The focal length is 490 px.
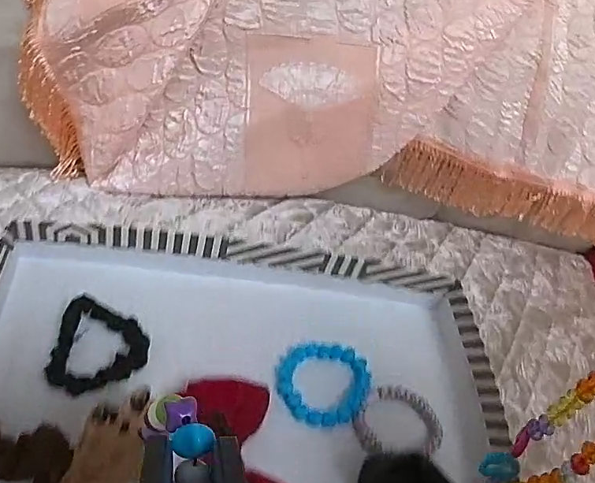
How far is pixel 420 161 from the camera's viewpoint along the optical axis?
0.416m

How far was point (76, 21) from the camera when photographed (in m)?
0.293

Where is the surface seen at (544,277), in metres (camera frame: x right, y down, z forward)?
(0.272, 0.026, 0.485)

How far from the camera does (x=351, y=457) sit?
269 millimetres

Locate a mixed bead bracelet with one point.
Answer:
(191,441)

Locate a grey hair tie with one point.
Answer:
(399, 425)

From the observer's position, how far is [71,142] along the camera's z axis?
1.258ft

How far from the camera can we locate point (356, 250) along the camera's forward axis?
0.418 meters

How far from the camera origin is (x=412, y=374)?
1.079 feet

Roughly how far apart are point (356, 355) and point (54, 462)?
208 millimetres

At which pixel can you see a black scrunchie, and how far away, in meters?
[100,351], 0.268 meters

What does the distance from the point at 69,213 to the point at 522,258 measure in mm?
450

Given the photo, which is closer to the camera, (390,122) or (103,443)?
(103,443)

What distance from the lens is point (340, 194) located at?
1.472ft

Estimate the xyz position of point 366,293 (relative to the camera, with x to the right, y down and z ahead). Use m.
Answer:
(0.052, 0.037, 0.363)

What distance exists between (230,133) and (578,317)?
0.396 m

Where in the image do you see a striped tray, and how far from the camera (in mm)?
(470, 327), 339 mm

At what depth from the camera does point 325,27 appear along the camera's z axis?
0.349 meters

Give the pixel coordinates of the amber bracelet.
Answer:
[557, 445]

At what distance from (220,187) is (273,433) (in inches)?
8.28

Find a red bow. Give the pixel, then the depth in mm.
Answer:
(234, 402), 258 mm

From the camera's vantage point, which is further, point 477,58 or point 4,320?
point 477,58

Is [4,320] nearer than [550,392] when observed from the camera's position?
Yes
